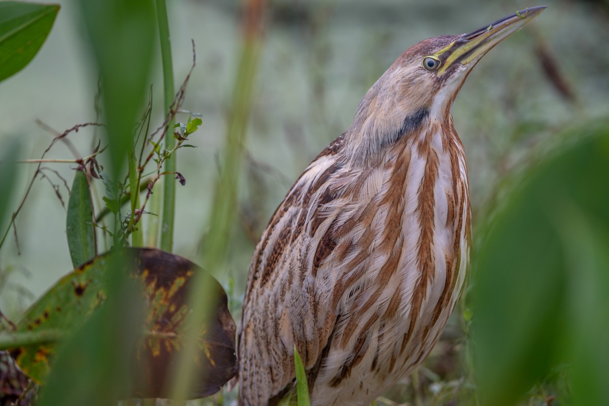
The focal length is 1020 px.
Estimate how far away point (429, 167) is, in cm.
74.2
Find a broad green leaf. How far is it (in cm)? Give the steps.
Pixel: (80, 222)
Edge pixels: (79, 170), (81, 264)
Size in the image = √((81 − 79)² + (264 − 170)²) = 94 px
True size ≈ 7.1 cm
Distance = focal length × true size / size in the image = 1020 × 7.1 / 94 = 77.0 cm
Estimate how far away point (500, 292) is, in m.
0.46
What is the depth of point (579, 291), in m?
0.44
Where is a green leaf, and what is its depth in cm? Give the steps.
Pixel: (151, 332)
Edge pixels: (0, 334), (234, 323)
Size in the image = √((234 − 0)² + (334 − 323)²) = 234 px
True size ≈ 15.1 cm
Distance = focal length × true size / size in the image = 1020 × 15.1 / 234 = 65.8 cm
